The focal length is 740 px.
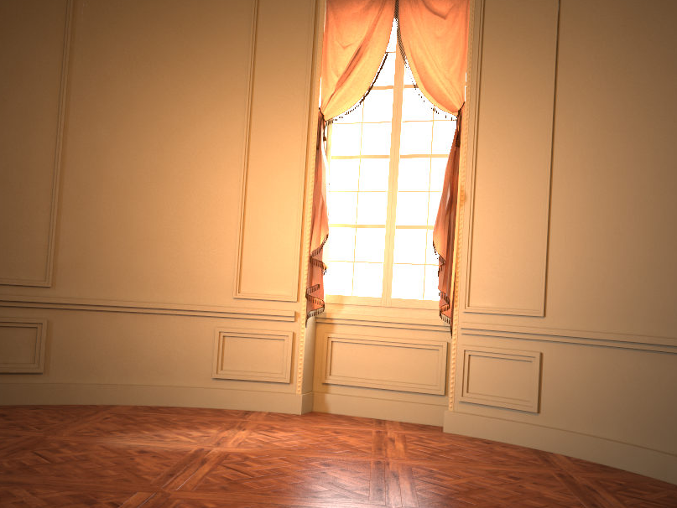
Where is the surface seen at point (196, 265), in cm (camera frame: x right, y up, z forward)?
(-125, -10, 655)

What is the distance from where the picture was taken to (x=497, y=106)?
5921 millimetres

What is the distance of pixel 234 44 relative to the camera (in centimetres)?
669

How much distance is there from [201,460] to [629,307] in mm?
2944

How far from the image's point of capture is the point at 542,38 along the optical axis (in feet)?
18.7

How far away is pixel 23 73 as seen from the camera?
6.16 meters

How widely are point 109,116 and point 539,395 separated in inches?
166

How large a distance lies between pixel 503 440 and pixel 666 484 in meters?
1.33

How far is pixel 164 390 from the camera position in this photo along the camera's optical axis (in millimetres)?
6418

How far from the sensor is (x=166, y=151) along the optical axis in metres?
6.56

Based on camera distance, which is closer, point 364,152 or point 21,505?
point 21,505

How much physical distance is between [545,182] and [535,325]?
1.08 meters

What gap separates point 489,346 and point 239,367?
2.19 m

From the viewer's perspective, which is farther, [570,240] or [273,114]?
[273,114]

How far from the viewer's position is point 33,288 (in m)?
6.14

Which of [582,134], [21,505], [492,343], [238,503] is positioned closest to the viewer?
[21,505]

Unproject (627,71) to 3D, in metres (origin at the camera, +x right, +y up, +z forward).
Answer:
(1.99, 1.26, 5.13)

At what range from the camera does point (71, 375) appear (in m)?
6.25

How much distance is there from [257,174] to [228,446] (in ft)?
8.63

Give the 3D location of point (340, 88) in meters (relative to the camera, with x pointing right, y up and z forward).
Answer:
(0.01, 1.45, 6.54)

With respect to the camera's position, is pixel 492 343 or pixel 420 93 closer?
pixel 492 343

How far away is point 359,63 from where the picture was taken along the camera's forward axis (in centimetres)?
650

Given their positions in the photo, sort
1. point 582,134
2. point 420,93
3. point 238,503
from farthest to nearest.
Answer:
point 420,93
point 582,134
point 238,503
